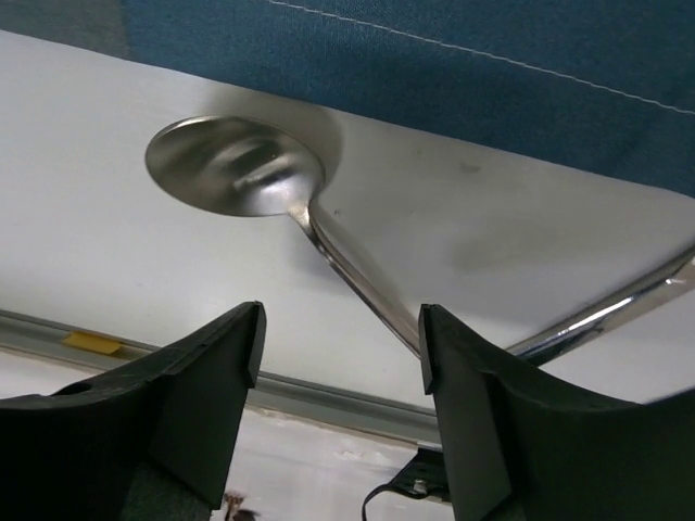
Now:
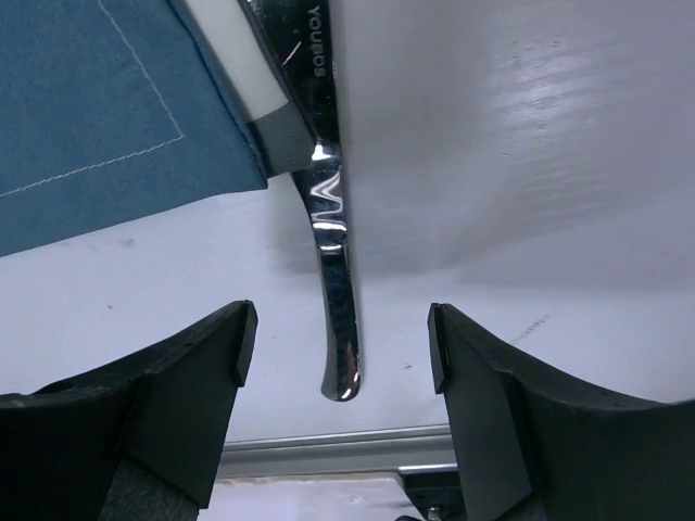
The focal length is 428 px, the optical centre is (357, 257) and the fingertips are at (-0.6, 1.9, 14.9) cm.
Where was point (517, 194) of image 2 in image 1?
out of view
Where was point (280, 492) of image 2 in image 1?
[285, 430]
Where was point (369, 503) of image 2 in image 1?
[360, 460]
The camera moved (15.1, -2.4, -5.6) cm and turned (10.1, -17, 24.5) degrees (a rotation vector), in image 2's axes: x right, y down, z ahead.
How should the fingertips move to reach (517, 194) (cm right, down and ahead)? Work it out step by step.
In image 1: out of view, so can't triangulate
Depth ~ 13.5 cm
Right of the camera = (x - centre x) * depth / focal length = (517 - 357) * 13.5 / 428 = 5.0 cm
Down from the camera = (y - centre y) * depth / focal length = (194 - 257) * 13.5 / 428 = -2.0 cm
Offset = (right, down, depth) - fingertips = (5.0, -2.0, 13.5) - (-0.6, 1.9, 14.9) = (5.6, -3.9, -1.4) cm
If I closed now, would that point be between the fingertips? no
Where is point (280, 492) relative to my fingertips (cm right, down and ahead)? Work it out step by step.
In image 1: (285, 430)
Lens distortion: small
Corrected for the turn = (285, 430) rotated by (-10.1, 17, -24.5) degrees = (514, 517)
Parallax in x = 514 - 280 = 234 px
Pixels from centre = 514 - 357 = 157 px
Depth = (focal length * move right - pixels from centre * move ahead) / parallax = (428 * 15.1 - 157 * (-5.6)) / 234 = (6462.8 - (-879.2)) / 234 = 7342 / 234 = 31.4 cm
Right of the camera ~ -5.7 cm
Down from the camera ~ 17.5 cm
Offset = (right, down, depth) - fingertips = (-5.7, 17.5, 31.4) - (-0.6, 1.9, 14.9) = (-5.1, 15.6, 16.5) cm
If I closed now, would that point be between the fingertips? no
